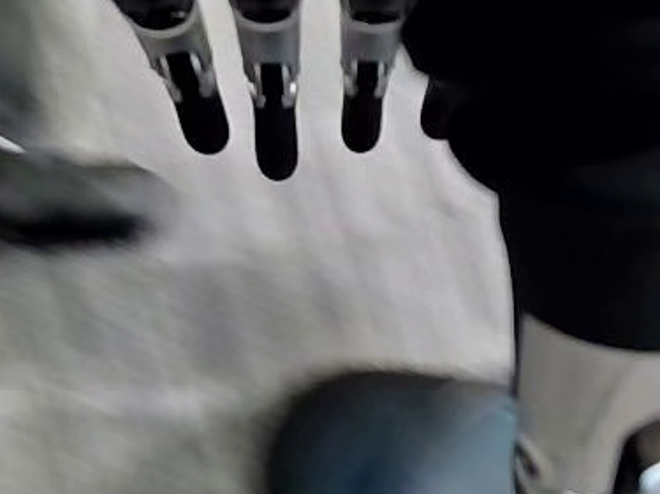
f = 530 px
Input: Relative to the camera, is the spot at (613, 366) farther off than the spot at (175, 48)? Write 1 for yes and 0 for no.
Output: 0
